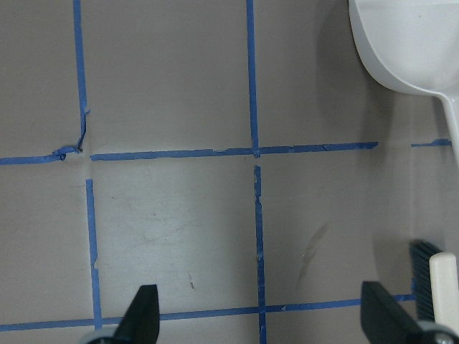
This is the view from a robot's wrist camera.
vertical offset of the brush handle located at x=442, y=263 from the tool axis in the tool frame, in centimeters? Down by 10 centimeters
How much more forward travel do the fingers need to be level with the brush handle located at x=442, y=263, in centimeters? 29 centimeters
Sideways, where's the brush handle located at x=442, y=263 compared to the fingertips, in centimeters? Right by 28 centimeters
